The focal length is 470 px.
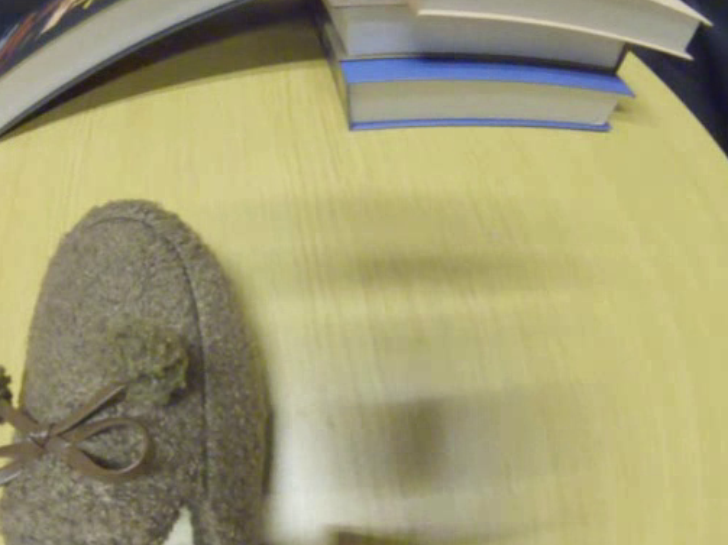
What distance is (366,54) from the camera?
0.213 m

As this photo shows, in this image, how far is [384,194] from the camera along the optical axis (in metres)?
0.223

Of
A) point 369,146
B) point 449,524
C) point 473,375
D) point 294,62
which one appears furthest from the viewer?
point 294,62

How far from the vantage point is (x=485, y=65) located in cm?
21.7

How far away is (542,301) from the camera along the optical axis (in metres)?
0.199

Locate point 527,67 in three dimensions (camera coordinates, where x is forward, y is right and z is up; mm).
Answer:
(219, 93, 132)

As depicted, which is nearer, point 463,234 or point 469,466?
point 469,466

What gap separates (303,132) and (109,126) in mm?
124

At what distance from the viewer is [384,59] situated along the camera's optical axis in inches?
8.51

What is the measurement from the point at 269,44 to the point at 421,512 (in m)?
0.324

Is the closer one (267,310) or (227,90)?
(267,310)

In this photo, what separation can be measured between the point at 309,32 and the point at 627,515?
0.369 m

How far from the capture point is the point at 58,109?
0.261 metres

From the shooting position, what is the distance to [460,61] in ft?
0.717

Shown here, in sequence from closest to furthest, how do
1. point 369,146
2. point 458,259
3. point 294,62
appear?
point 458,259 < point 369,146 < point 294,62

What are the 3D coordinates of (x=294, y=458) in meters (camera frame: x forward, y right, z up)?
(0.159, -0.024, -0.079)

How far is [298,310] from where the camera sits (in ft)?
0.626

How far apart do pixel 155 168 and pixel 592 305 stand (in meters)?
0.233

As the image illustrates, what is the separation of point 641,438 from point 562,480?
48mm

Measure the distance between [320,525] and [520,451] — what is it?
0.084 metres

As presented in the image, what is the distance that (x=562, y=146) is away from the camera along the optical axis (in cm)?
24.6

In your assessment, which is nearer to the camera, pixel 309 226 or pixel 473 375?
pixel 473 375

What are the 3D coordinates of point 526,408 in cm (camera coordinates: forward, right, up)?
(17.4, 6.8, -5.9)
